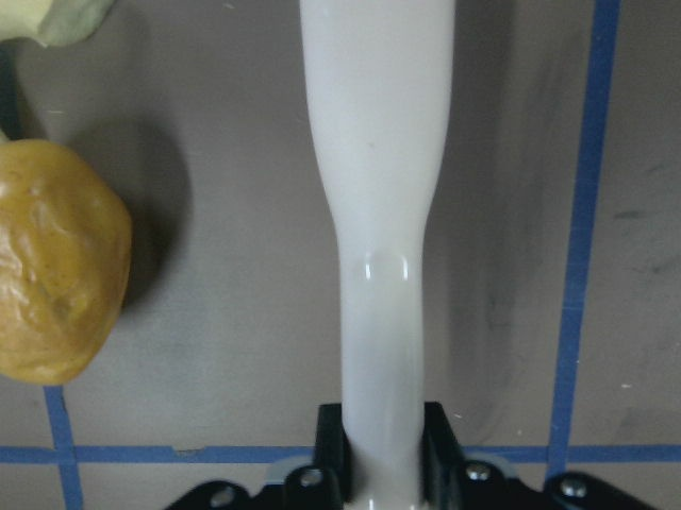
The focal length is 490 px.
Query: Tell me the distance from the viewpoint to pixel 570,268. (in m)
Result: approx. 0.22 metres
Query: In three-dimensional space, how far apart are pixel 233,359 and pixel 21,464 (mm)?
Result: approx. 126 millimetres
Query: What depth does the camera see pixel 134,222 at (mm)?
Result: approx. 214 millimetres
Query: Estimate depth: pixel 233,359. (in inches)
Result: approx. 9 inches
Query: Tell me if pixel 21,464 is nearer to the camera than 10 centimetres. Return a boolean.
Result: false
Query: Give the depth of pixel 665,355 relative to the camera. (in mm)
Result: approx. 228 millimetres
